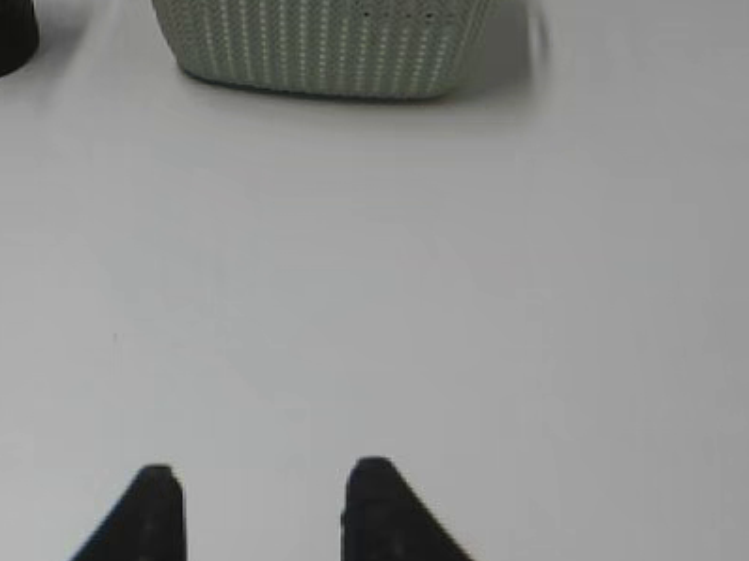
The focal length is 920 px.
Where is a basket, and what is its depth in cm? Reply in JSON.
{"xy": [264, 6], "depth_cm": 48.1}
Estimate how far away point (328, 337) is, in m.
0.424
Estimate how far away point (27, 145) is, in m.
0.505
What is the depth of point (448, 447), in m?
0.389
